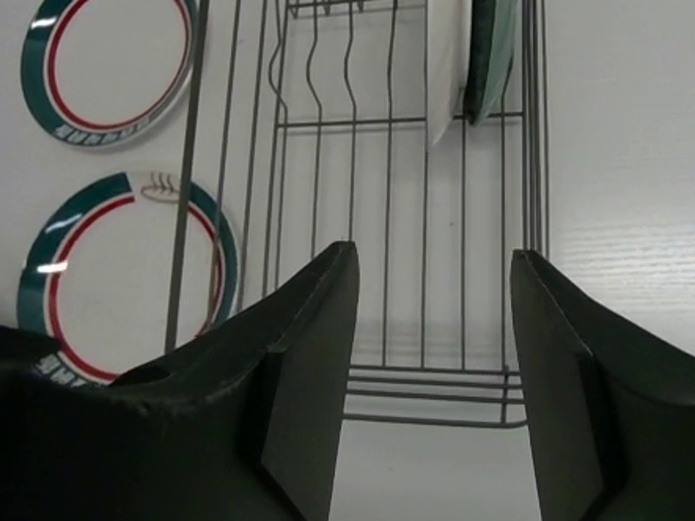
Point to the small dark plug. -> not in the image
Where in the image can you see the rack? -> x=533, y=24
